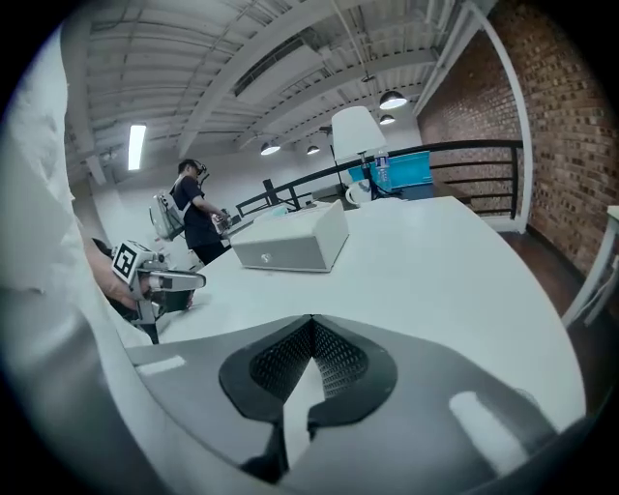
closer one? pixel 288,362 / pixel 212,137 pixel 288,362
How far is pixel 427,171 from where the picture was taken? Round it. about 52 centimeters
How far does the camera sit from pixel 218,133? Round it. about 296 centimeters
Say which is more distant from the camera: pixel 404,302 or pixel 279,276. pixel 279,276
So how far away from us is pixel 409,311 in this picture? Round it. about 12 centimeters
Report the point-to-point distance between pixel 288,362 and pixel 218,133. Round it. about 490 centimeters
